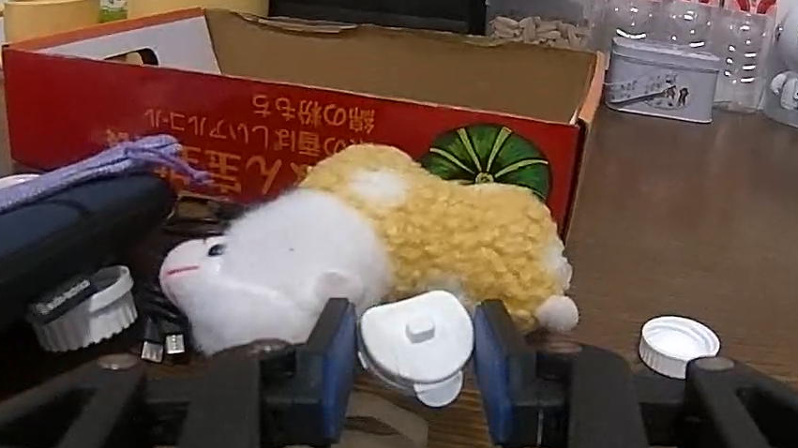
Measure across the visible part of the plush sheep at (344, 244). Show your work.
Real size: about 13.0 cm
Edge pixels: (168, 256), (556, 231)
Apparent size = sqrt((556 - 168)^2 + (256 - 231)^2) = 389 px
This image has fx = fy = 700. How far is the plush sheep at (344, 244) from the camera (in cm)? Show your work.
Depth = focal length * real size / apparent size = 700 * 13.0 / 389 = 23.4 cm
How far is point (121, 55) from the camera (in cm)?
46.4
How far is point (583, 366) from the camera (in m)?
0.09
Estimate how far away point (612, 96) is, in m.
0.64
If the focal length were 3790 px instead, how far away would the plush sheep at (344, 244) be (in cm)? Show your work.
Depth = focal length * real size / apparent size = 3790 * 13.0 / 389 = 126.7 cm
